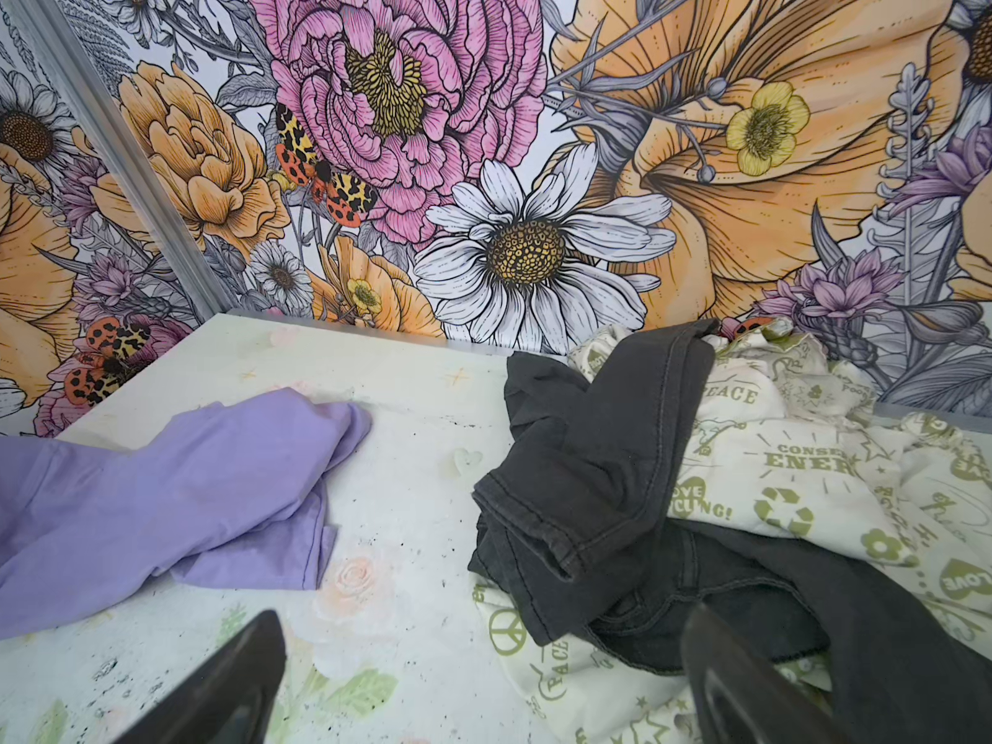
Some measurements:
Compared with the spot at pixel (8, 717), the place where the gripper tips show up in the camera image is higher.
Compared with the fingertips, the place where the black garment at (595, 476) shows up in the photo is higher.
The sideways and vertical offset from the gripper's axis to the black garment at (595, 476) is 9 centimetres right and 10 centimetres down.
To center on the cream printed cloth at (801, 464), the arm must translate right.
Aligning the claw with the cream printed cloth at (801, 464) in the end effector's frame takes 22 centimetres right and 8 centimetres down.
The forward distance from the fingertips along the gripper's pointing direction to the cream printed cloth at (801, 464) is 16 centimetres.
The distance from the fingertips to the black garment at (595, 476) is 23 centimetres.
